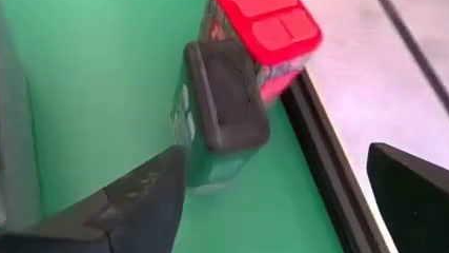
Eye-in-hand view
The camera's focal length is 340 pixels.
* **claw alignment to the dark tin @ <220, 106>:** 2.0 cm to the left / 0.0 cm up
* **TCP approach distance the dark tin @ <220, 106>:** 5.2 cm
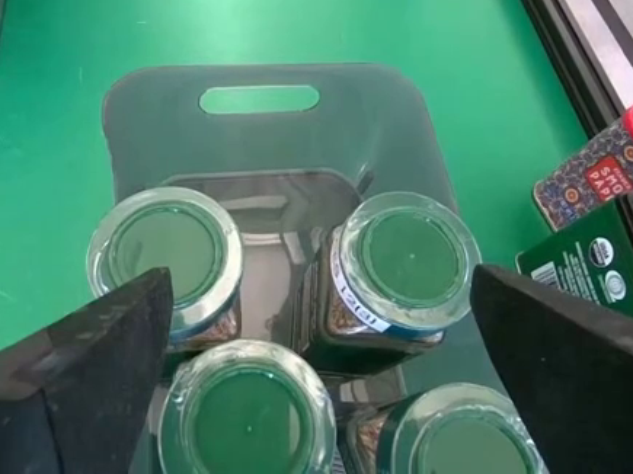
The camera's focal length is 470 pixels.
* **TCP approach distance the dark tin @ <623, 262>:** 8.4 cm
